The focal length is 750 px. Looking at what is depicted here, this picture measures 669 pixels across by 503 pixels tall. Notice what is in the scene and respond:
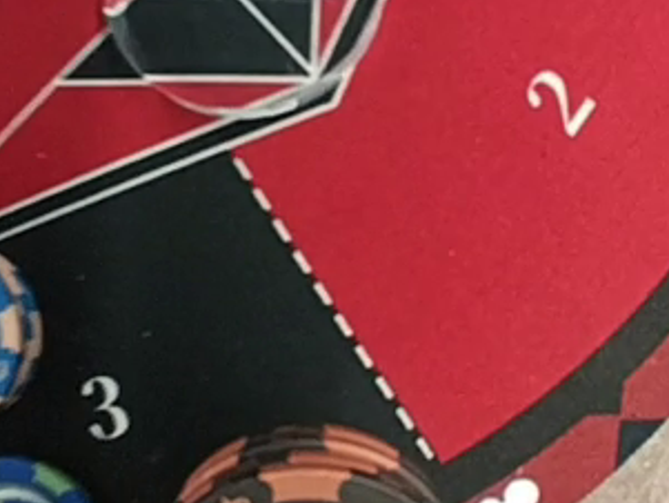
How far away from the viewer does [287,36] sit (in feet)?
0.488

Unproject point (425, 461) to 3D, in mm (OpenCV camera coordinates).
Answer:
(19, 43, 149)

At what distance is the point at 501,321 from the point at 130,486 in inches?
3.40

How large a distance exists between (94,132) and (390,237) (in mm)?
68

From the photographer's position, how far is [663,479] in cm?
14.7

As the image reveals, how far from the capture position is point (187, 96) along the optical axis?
0.151m

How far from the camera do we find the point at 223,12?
149 mm

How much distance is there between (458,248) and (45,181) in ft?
0.297

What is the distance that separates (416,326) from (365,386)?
1.6 centimetres

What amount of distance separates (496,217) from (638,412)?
5.1 centimetres

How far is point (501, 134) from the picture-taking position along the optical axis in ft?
0.489

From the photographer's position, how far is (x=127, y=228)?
0.155 meters

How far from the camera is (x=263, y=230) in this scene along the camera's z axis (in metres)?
0.153

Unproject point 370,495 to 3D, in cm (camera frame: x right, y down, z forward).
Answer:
(0.4, 2.8, 8.5)

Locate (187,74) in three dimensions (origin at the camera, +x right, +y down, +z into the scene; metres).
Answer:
(-0.031, -0.037, 0.151)

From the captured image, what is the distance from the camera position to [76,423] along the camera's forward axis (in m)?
0.156

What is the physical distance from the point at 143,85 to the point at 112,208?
1.08 inches

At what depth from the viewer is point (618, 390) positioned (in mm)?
146
